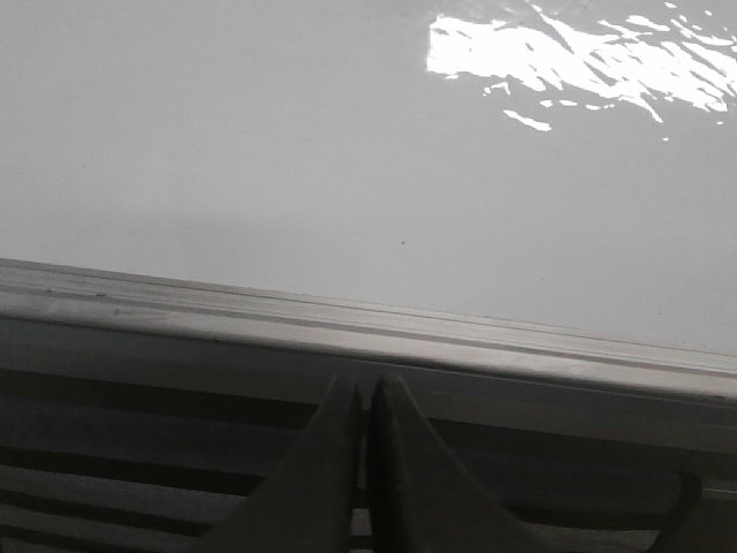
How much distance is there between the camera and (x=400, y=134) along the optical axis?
0.687ft

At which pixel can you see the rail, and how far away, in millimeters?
(369, 335), 200 millimeters

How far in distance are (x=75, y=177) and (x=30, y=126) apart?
2.4 cm

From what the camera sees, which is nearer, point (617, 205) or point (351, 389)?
point (351, 389)

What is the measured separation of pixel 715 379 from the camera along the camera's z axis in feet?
0.677

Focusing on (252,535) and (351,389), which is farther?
(351,389)

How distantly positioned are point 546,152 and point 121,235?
0.156 metres

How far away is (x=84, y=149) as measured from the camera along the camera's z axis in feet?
0.663

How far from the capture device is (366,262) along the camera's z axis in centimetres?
20.5

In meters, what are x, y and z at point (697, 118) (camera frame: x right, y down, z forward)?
(0.123, -0.051, 0.216)

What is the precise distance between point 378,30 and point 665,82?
0.360 ft

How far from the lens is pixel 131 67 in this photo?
0.674 ft

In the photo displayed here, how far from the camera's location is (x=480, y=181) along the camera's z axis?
209mm

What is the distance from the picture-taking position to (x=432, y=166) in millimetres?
209

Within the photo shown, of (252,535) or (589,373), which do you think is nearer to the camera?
(252,535)

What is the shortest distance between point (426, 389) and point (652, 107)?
135 millimetres

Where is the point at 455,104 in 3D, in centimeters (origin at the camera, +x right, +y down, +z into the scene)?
(3.2, -5.5, 21.1)

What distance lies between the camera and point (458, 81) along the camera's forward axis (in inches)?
8.35
